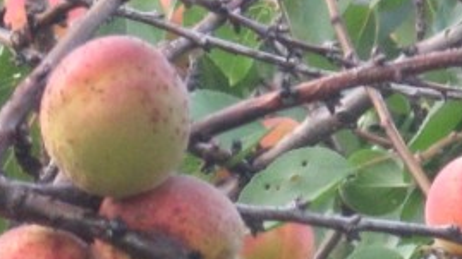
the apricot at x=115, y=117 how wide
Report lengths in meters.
Roughly 0.044 meters.
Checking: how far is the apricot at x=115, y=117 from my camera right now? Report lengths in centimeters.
Roughly 73.6 centimeters.
